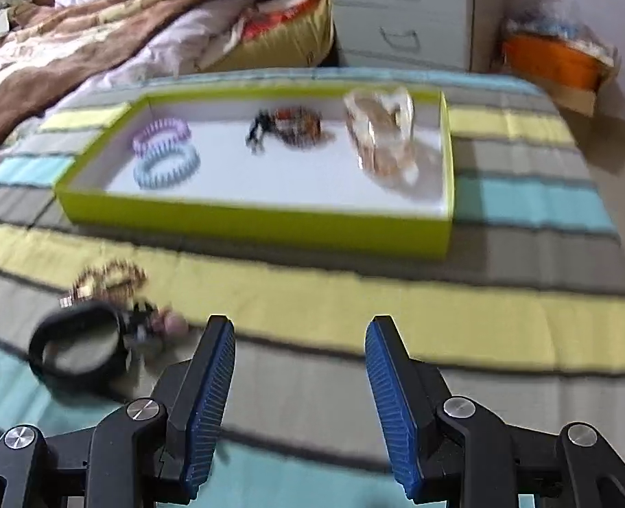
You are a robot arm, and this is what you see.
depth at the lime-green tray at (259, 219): 23.9 cm.
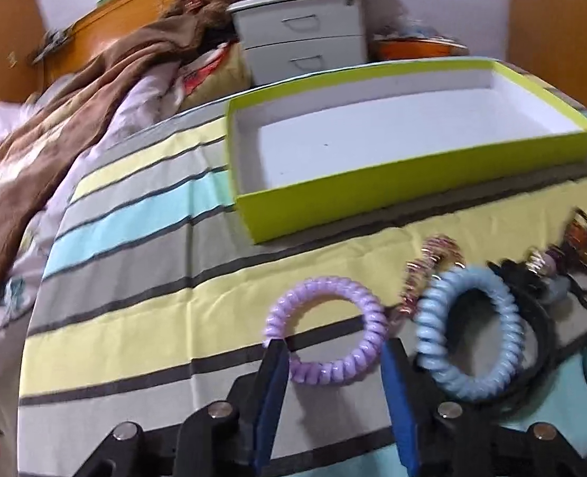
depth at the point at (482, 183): 18.3 cm.
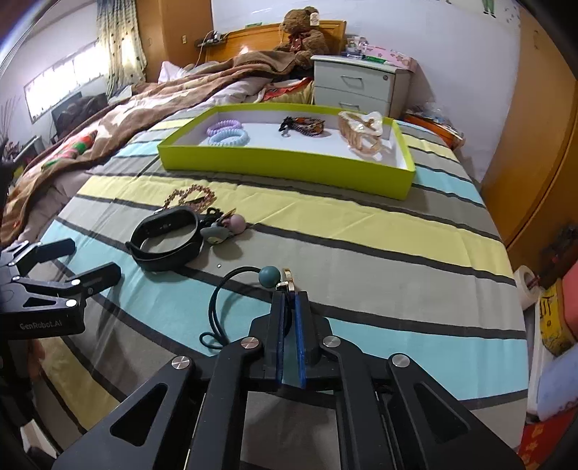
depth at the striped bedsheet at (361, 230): 16.5 cm.
